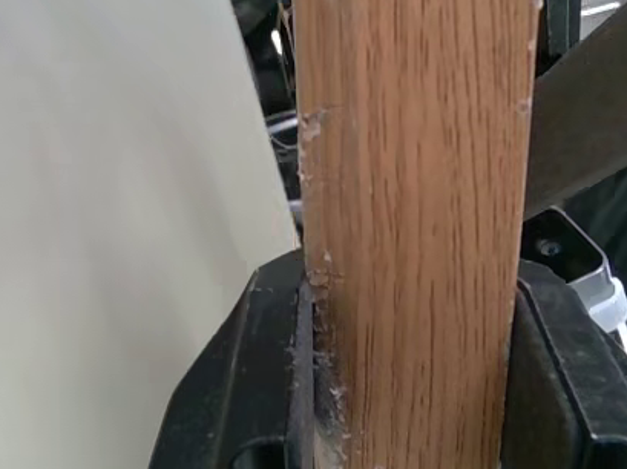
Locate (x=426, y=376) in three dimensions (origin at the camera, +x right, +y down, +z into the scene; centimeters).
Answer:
(1.5, 1.8, 7.7)

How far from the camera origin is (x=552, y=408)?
62mm

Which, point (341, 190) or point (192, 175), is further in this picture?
point (192, 175)

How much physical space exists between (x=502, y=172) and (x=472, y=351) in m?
0.023

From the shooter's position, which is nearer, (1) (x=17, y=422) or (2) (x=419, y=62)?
(2) (x=419, y=62)

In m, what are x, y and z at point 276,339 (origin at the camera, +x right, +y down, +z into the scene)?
(-0.004, 0.012, 0.072)

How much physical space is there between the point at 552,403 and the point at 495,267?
18 millimetres

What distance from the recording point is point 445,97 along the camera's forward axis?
0.069 m

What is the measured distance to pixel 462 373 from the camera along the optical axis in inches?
3.03

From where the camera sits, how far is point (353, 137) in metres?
0.070

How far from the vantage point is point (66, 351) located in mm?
215

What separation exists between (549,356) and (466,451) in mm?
22

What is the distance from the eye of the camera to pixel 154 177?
313 millimetres

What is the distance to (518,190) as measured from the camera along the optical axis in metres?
0.072

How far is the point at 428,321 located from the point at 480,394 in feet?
0.043

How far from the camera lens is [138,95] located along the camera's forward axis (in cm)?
31.4

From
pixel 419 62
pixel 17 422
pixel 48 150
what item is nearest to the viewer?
pixel 419 62

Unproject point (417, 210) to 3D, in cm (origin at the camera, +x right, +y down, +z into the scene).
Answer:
(1.2, -0.3, 7.2)

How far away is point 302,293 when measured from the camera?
0.267ft

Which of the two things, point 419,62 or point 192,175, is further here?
point 192,175

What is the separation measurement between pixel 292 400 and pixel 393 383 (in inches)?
0.80

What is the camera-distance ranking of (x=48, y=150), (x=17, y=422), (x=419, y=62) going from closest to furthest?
(x=419, y=62) < (x=17, y=422) < (x=48, y=150)

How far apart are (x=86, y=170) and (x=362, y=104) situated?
0.683 feet
